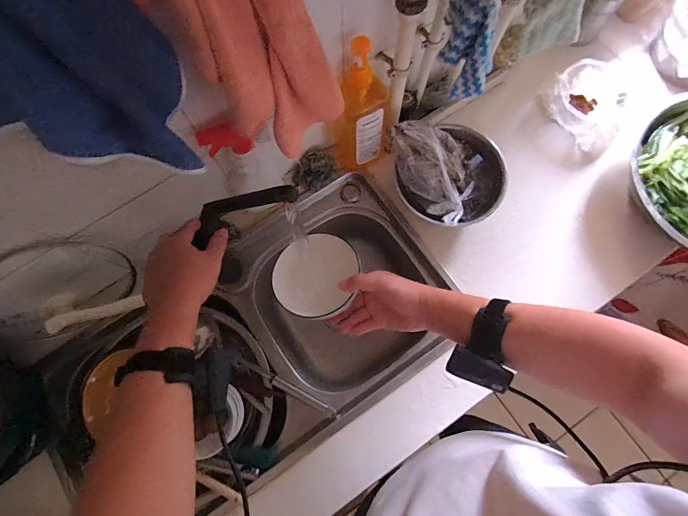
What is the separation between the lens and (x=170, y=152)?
368 millimetres

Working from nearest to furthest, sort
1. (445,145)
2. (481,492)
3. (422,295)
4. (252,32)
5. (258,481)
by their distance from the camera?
(481,492) → (252,32) → (422,295) → (258,481) → (445,145)

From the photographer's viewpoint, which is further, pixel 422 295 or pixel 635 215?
pixel 635 215

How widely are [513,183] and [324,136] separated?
386mm

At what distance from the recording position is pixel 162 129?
0.357 m

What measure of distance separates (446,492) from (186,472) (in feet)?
0.756

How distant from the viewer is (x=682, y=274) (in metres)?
0.953

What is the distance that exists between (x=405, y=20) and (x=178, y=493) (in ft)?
1.965

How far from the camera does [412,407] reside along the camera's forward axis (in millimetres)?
646

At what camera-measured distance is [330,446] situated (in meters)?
0.640

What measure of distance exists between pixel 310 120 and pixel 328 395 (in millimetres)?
460

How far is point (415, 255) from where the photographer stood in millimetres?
718

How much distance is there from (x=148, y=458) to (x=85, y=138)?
0.868 ft

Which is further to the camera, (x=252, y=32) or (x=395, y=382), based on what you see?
(x=395, y=382)

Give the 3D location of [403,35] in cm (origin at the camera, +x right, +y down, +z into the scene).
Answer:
(8.5, -31.8, 52.7)

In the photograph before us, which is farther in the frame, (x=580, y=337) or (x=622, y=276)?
(x=622, y=276)

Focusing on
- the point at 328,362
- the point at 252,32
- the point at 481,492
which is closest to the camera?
the point at 481,492

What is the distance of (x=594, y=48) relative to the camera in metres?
0.801

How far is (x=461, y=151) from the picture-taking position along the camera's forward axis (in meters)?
0.690

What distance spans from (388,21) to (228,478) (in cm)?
75.1

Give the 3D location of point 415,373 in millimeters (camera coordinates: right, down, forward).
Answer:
(127, 206, 656)

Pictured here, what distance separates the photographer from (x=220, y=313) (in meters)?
0.696

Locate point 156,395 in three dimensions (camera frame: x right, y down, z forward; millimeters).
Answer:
(-171, 125, 337)
